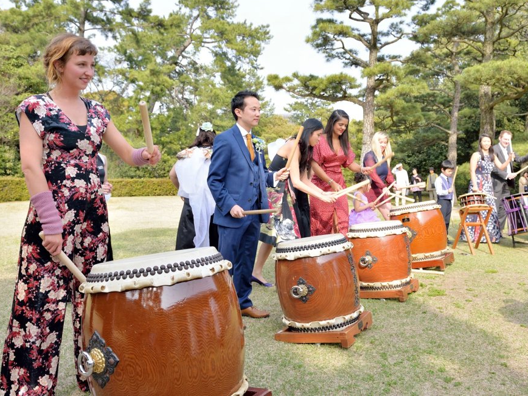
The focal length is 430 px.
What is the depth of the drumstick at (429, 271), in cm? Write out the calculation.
Edge pixels: (411, 269), (444, 272)
True size ≈ 37.0 cm
Apparent size = √((444 - 411)² + (272 - 269)²) = 33 px
Depth = focal length · true size / apparent size = 430 · 37.0 / 33 = 482.1 cm
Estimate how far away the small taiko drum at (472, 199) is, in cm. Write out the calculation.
Edge pixels: (458, 200), (486, 196)
True size ≈ 38.5 cm
Apparent size = √((486 - 458)² + (200 - 196)²) = 28 px
Depth = focal length · true size / apparent size = 430 · 38.5 / 28 = 591.2 cm
